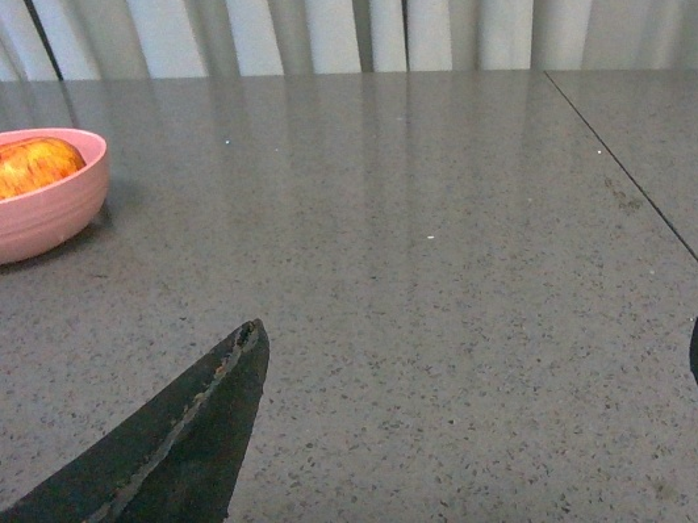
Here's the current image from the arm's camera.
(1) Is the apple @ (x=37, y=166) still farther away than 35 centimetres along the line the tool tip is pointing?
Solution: no
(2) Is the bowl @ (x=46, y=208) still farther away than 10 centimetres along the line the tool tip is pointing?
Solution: yes
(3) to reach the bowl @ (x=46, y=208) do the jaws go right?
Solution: no
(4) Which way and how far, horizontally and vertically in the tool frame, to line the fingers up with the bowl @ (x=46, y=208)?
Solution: 23.7 centimetres to the left; 8.5 centimetres down
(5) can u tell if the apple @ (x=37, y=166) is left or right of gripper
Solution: left
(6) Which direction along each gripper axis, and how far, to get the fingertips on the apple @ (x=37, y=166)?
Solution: 26.3 centimetres to the left; 7.5 centimetres down; 23.7 centimetres forward
